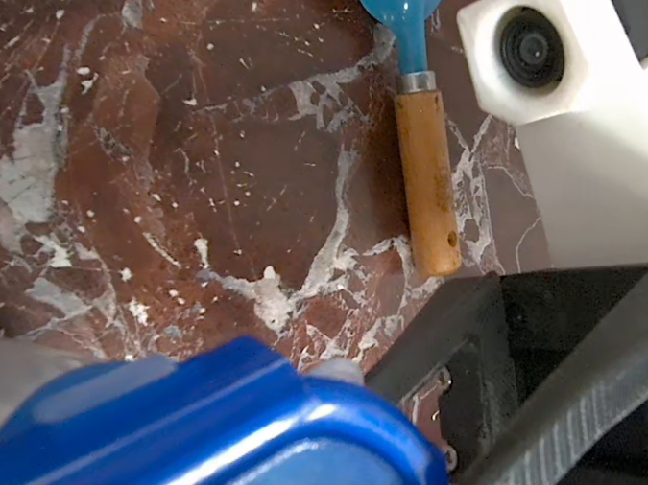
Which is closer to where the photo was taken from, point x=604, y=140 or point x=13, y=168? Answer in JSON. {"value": "point x=604, y=140"}
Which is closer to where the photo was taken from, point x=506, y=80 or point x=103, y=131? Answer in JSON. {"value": "point x=506, y=80"}
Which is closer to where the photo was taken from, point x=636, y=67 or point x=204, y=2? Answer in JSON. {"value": "point x=636, y=67"}
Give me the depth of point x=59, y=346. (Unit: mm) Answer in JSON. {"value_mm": 212}
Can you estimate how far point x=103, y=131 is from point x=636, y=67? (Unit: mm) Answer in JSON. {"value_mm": 162}
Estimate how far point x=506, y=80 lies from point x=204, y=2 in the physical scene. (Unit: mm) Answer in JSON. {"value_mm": 127}
